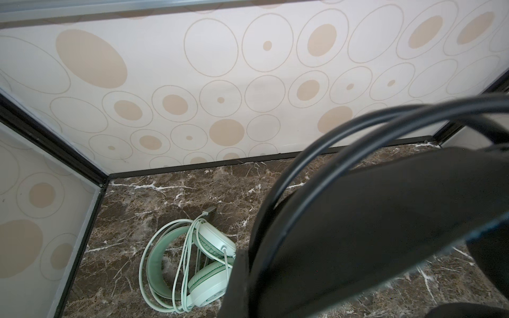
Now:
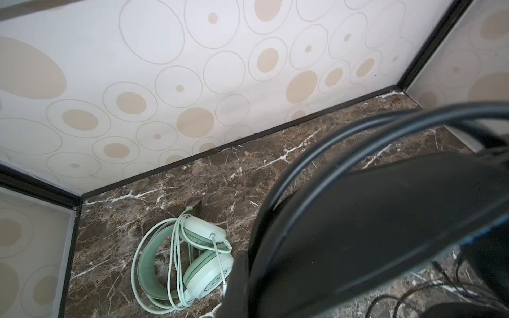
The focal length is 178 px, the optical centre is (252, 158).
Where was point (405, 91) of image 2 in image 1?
[441, 144]
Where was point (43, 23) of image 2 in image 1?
[124, 27]
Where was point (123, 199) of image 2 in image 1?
[146, 188]
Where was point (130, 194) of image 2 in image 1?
[153, 185]
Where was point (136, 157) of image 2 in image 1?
[165, 151]
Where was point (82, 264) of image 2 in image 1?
[97, 240]
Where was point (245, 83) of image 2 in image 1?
[281, 106]
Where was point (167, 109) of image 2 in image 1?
[204, 116]
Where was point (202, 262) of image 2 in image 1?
[210, 272]
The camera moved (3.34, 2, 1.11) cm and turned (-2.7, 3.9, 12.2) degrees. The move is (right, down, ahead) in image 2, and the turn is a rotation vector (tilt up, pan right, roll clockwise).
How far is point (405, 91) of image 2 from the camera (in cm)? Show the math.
Match in image 1: (441, 144)
Lens distortion: small
Corrected for the turn = (441, 144) rotated by (2.7, -3.9, -12.2) degrees = (411, 100)
Parallax in y = 100 - 91 = 9 px, too small to triangulate
Depth ≈ 68.4 cm
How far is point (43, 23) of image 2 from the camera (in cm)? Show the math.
Match in image 1: (124, 27)
Lens distortion: small, but non-square pixels can throw off triangulation
Depth ≈ 26.5 cm
